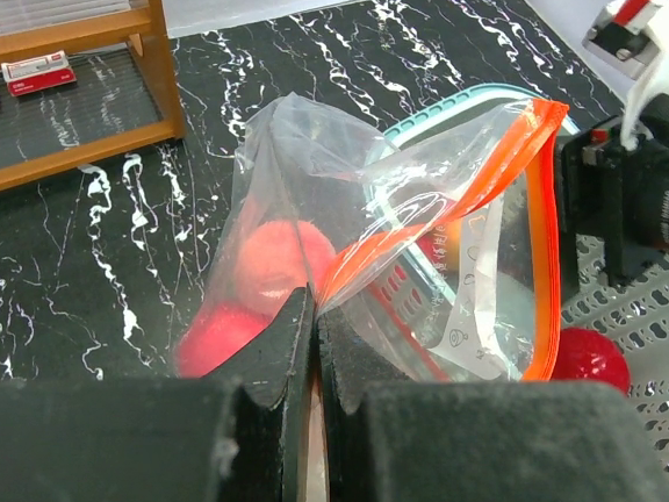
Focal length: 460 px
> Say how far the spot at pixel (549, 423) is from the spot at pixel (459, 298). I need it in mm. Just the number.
174
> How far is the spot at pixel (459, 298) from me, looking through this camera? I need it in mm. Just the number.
201
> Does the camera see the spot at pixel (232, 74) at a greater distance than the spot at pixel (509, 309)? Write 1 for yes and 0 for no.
1
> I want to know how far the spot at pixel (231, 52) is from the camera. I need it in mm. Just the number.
587
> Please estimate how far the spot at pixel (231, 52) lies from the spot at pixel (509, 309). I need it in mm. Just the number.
520
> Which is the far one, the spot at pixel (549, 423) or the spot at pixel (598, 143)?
spot at pixel (598, 143)
